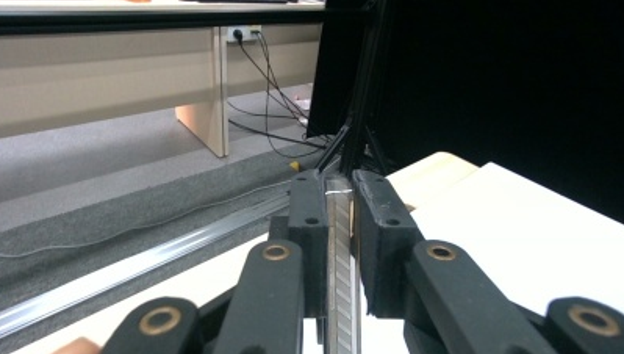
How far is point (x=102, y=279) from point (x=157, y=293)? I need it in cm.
Approx. 95.1 centimeters
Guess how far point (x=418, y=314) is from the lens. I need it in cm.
Approx. 7.1 centimeters
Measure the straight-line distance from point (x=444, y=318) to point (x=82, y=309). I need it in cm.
Approx. 131.8 centimeters
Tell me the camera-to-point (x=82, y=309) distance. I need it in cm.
Approx. 106.3 centimeters
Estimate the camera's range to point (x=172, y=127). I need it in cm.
Approx. 202.4 centimeters
